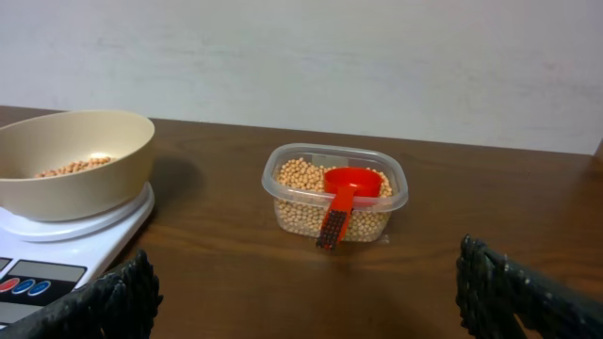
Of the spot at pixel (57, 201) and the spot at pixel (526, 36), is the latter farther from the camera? Yes.
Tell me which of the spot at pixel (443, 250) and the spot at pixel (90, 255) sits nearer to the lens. The spot at pixel (90, 255).
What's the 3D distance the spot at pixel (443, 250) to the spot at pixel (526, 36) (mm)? 417 millimeters.
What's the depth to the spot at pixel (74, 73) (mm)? 598 millimeters.
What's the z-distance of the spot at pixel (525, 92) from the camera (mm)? 553 millimeters.
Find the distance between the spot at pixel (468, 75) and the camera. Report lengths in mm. 546 millimeters.
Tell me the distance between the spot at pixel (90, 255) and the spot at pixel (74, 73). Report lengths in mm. 480 millimeters.
